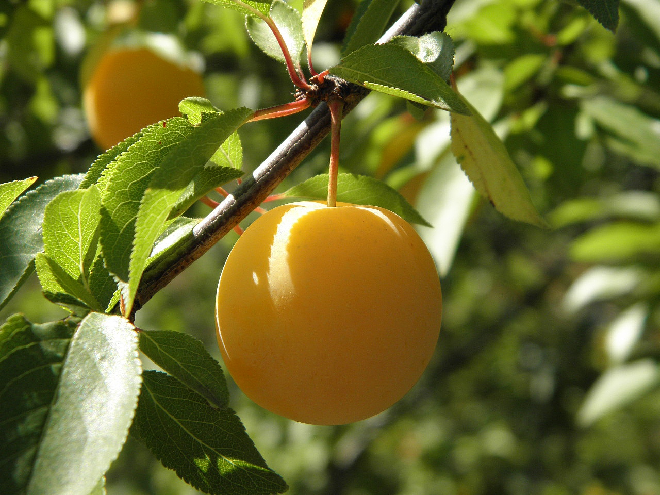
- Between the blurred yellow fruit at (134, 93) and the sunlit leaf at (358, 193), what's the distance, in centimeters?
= 11.1
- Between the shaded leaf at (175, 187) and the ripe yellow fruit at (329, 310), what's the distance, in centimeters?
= 2.3
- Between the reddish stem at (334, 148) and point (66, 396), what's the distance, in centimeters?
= 4.5
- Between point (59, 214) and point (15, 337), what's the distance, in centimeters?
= 1.6
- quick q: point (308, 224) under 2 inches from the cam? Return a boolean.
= false
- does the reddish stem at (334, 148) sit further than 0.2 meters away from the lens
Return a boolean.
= false
